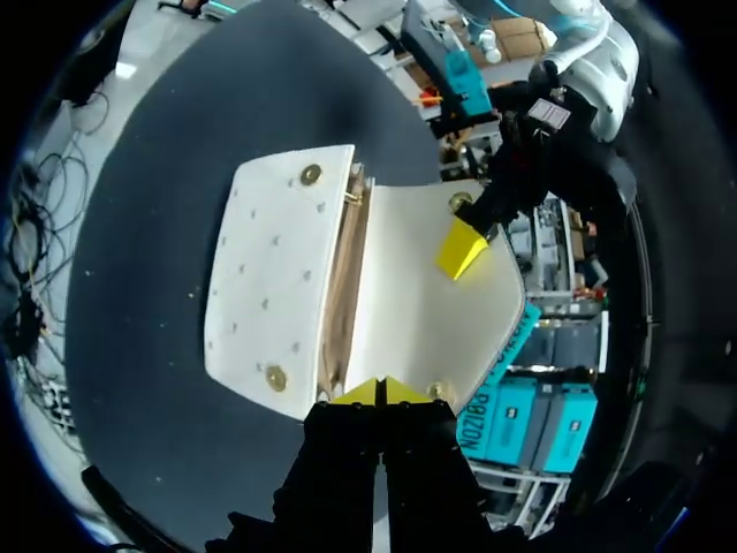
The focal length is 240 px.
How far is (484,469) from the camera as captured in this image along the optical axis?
2102mm

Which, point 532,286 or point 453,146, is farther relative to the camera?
point 453,146

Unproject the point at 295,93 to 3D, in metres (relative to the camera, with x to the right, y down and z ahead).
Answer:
(-0.135, -0.301, 0.276)

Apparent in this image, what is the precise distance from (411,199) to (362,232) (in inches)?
1.96

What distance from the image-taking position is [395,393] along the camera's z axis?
96 millimetres

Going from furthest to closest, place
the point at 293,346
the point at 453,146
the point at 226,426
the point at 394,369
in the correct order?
the point at 453,146
the point at 226,426
the point at 394,369
the point at 293,346

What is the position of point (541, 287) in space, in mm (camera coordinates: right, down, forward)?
(1665, 12, 2150)

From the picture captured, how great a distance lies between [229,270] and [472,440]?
42.43 inches

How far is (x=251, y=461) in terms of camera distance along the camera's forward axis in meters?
0.224

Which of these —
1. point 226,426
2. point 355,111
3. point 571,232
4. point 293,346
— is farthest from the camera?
point 571,232

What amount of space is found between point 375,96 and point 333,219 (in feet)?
1.575

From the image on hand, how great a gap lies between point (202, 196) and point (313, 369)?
0.216 m

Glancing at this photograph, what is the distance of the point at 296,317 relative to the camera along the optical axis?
0.526ft

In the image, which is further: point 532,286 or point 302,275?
point 532,286

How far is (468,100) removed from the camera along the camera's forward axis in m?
1.032

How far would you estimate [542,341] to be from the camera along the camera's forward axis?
101.6 centimetres

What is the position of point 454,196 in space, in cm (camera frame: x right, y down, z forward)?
(5.6, -6.9, 17.4)

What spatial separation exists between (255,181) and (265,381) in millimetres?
175

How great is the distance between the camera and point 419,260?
0.187 m

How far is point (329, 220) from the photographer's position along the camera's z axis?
162 mm

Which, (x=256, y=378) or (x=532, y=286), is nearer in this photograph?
(x=256, y=378)

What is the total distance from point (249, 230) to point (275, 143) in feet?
0.553

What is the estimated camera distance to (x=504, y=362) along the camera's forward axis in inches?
31.71
